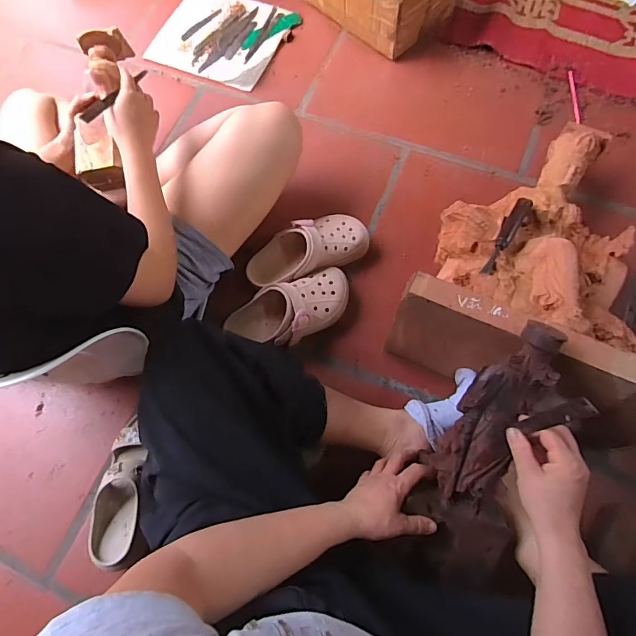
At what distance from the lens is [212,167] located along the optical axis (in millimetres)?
731

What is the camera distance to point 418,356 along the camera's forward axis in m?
0.756

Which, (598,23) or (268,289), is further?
(598,23)

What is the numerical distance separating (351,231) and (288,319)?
8.75 inches

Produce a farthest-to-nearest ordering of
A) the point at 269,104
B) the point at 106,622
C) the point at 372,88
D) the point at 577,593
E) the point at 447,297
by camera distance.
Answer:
the point at 372,88 → the point at 269,104 → the point at 447,297 → the point at 577,593 → the point at 106,622

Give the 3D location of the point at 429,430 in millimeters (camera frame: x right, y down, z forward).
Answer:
(177, 179, 683)

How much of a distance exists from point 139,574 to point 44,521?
1.682 ft

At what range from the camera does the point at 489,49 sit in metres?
1.036

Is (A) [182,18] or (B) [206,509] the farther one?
(A) [182,18]

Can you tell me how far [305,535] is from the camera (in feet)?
1.555

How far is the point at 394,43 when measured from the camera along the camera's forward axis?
1.001 m

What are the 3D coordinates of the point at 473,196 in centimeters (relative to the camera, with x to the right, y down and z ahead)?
(33.1, -25.9, 91.4)

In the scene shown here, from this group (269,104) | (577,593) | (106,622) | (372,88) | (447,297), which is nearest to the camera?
(106,622)

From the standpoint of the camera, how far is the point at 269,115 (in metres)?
0.732

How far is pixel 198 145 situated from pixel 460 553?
0.783 meters

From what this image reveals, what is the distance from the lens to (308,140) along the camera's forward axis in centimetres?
97.5

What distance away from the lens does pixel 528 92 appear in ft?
3.279

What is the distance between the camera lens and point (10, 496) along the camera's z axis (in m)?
0.747

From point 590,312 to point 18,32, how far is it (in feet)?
5.095

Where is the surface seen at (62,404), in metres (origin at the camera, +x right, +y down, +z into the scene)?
(-0.478, 0.161, 0.805)

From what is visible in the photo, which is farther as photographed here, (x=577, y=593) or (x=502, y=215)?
(x=502, y=215)

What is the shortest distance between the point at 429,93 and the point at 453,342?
2.245 ft

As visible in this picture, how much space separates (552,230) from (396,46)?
0.594 metres
